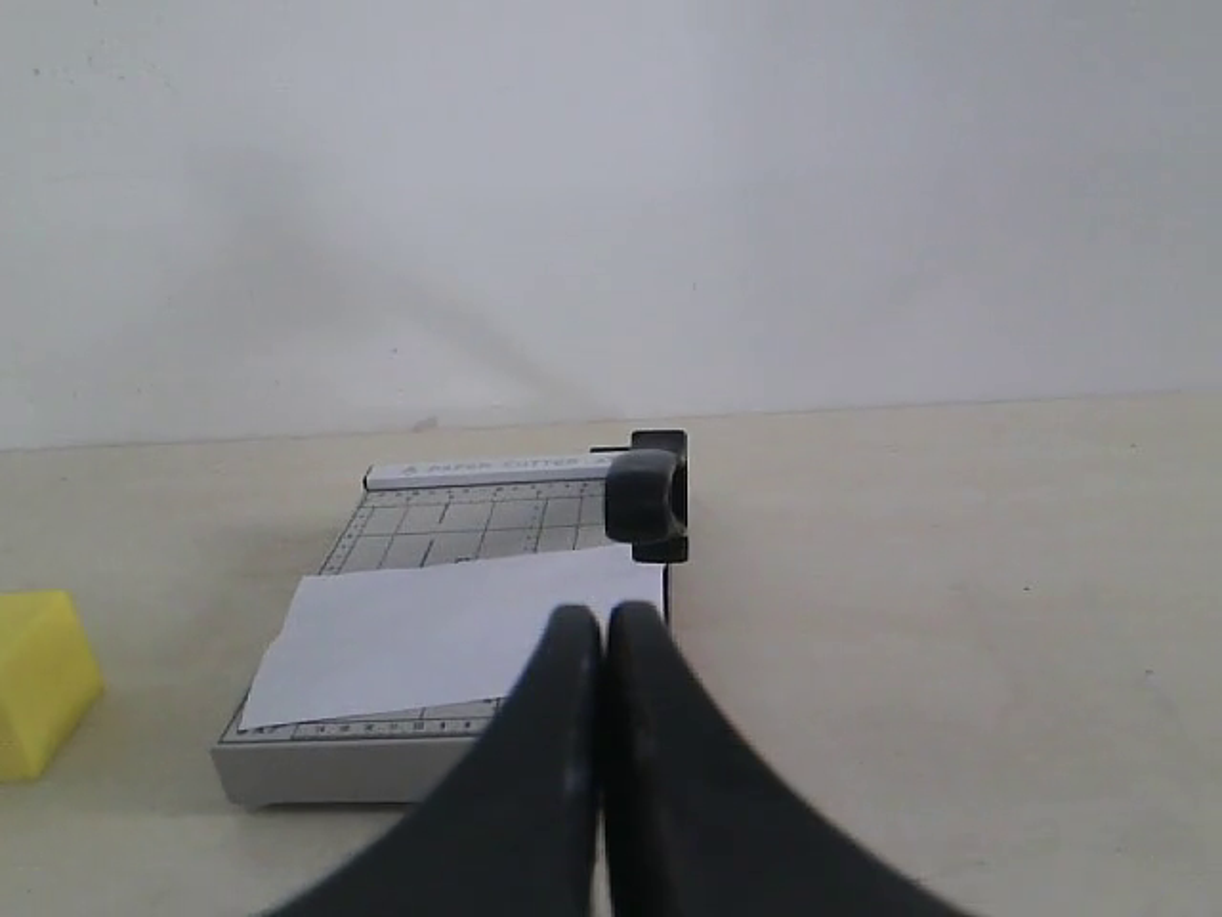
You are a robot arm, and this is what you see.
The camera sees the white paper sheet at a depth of 42.9 centimetres.
